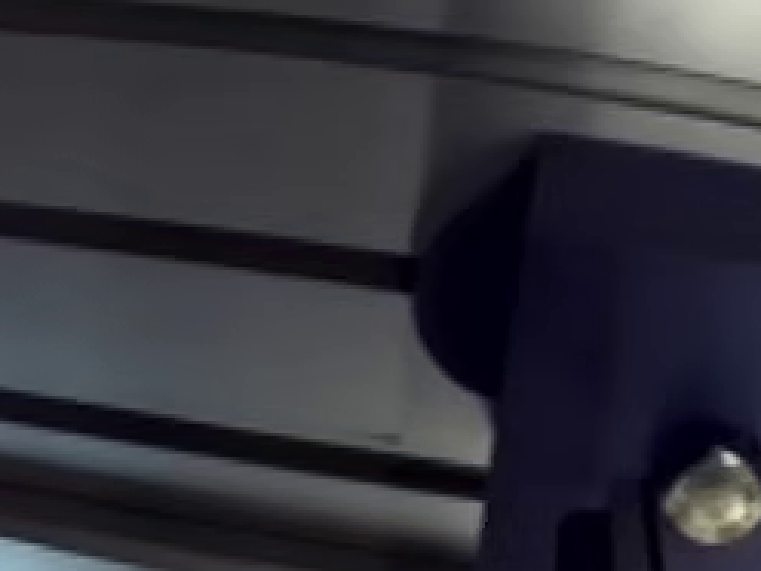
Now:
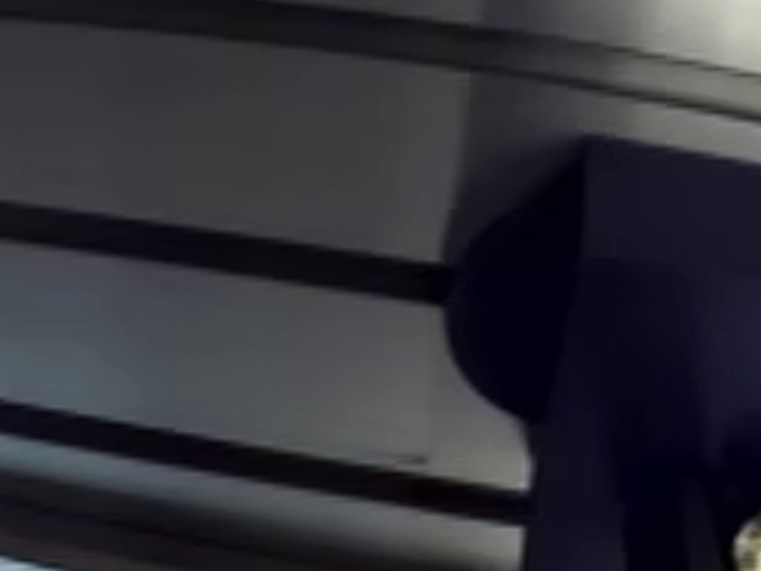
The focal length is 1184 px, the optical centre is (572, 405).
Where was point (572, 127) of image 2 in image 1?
[529, 125]
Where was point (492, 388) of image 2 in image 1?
[458, 369]
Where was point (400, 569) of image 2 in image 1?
[377, 545]
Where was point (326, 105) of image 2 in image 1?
[303, 108]
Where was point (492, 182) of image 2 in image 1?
[457, 177]
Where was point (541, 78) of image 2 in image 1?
[501, 79]
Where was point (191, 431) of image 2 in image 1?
[180, 415]
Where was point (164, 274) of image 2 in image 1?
[154, 267]
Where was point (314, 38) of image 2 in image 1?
[291, 45]
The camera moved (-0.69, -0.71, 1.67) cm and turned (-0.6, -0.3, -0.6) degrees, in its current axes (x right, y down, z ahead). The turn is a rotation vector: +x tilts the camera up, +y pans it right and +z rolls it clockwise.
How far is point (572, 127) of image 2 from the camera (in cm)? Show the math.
Match in image 1: (529, 125)
Lens distortion: small
Without the rotation = (529, 125) rotated by (0.6, 0.3, 0.6) degrees = (538, 112)
Shift in x = 538 - 572 = -34 px
Pixels from centre = 538 - 572 = -34 px
Depth = (focal length * move right - pixels from centre * move ahead) / shift = (1184 * (-0.69) - (-34) * 1.67) / (-34) = (-816.96 - (-56.78)) / (-34) = -760.18 / (-34) = 22.4 cm
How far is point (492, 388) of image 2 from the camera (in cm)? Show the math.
Match in image 1: (458, 369)
Lens distortion: small
Without the rotation = (458, 369) rotated by (0.6, 0.3, 0.6) degrees = (465, 355)
Shift in y = 355 - 388 = -33 px
Pixels from centre = 355 - 405 = -50 px
Depth = (focal length * move down - pixels from centre * move ahead) / shift = (1184 * (-0.71) - (-50) * 1.67) / (-33) = (-840.64 - (-83.5)) / (-33) = -757.14 / (-33) = 22.9 cm
